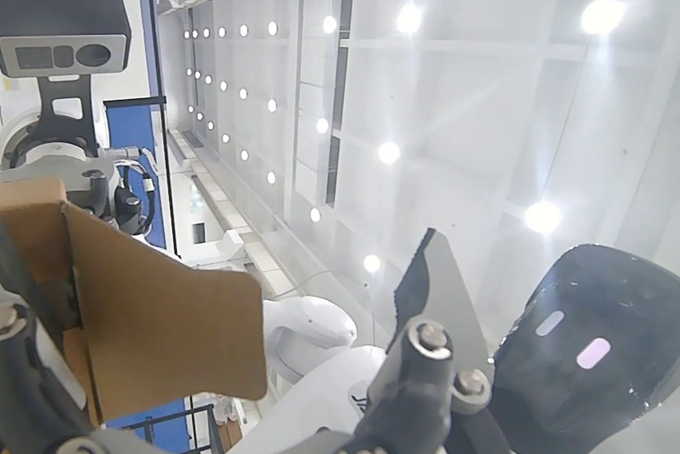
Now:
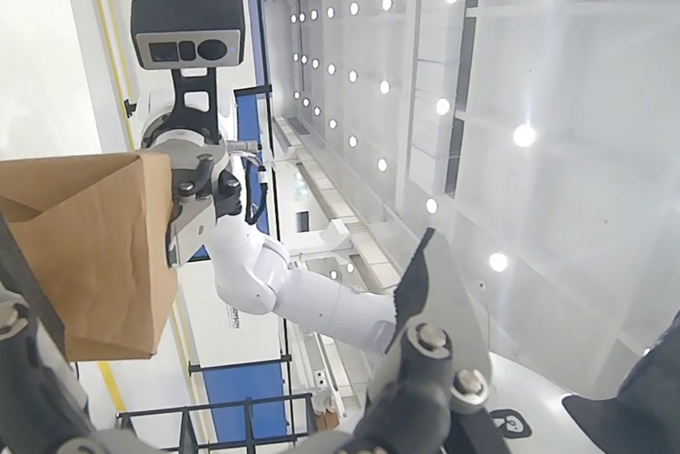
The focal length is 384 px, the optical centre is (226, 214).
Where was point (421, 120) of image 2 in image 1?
[304, 137]
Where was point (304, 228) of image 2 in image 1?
[200, 239]
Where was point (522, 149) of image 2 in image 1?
[386, 165]
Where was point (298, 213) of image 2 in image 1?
[194, 225]
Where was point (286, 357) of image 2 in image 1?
hidden
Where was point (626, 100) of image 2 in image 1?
[468, 124]
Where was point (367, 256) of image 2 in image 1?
[260, 264]
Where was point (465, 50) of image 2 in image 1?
[340, 76]
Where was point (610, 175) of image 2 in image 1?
[456, 186]
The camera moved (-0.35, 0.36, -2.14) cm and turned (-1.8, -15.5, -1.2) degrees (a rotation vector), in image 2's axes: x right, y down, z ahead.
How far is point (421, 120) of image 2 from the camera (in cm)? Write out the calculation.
Same point in image 1: (304, 137)
Lens distortion: small
Without the rotation = (304, 137) rotated by (1.8, 15.5, 1.2) degrees = (425, 119)
Disparity in x = 425 - 421 = 4 px, too small to triangulate
Depth ≈ 554.1 cm
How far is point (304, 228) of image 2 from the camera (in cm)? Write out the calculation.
Same point in image 1: (200, 239)
Lens distortion: small
Without the rotation = (200, 239) rotated by (1.8, 15.5, 1.2) degrees = (305, 228)
Disparity in x = 305 - 304 = 1 px, too small to triangulate
Depth ≈ 690.8 cm
